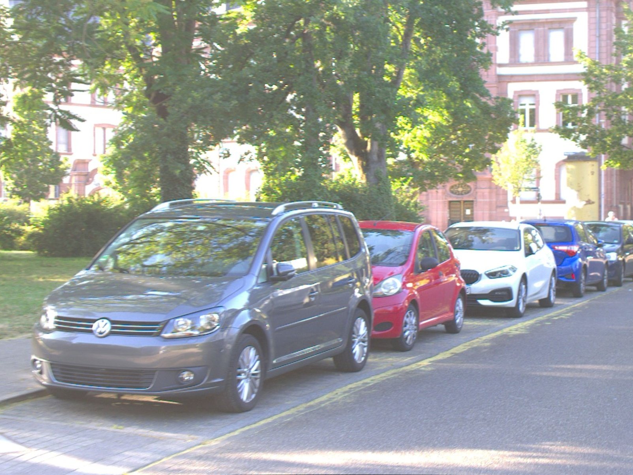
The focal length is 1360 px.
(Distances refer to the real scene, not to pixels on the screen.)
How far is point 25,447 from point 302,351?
329 cm

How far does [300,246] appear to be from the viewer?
42.1ft

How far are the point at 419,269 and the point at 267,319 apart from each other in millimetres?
5116

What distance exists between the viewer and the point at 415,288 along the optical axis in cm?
1542

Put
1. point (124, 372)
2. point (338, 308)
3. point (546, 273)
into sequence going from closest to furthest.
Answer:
point (124, 372) → point (338, 308) → point (546, 273)

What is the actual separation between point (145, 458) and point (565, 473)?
109 inches

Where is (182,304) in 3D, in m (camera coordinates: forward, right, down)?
(10.37, -1.03, 0.51)

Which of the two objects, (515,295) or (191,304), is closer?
(191,304)

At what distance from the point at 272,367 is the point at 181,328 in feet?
3.51

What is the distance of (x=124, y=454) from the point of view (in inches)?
360

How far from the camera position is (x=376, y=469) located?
846cm

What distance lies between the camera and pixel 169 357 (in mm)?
10104

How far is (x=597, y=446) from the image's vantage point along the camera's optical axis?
9004mm

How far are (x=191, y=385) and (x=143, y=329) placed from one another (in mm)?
555

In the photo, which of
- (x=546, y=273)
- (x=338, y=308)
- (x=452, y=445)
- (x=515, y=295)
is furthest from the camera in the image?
(x=546, y=273)

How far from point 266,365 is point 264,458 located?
2.13 m

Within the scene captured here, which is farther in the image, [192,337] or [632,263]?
[632,263]

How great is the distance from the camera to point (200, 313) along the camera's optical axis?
1040cm

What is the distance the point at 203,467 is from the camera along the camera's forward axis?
343 inches

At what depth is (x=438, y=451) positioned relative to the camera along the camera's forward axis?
913 centimetres

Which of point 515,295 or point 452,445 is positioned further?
point 515,295

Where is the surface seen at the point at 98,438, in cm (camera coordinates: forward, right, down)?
(960, -154, 141)

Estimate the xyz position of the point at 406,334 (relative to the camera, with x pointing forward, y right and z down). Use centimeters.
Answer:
(1516, 101, 108)
